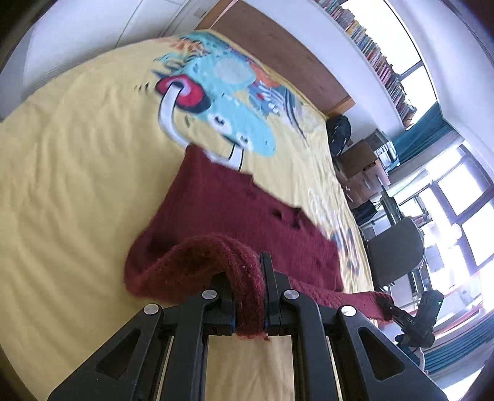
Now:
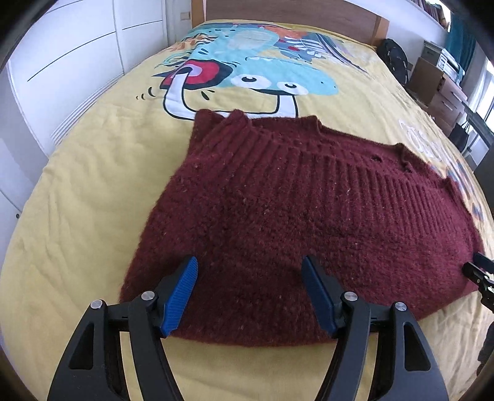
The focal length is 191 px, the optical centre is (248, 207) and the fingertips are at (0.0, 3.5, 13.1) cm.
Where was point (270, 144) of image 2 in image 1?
[222, 186]
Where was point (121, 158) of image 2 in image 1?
[121, 145]
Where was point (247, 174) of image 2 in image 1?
[206, 205]
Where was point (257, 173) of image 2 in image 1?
[211, 205]
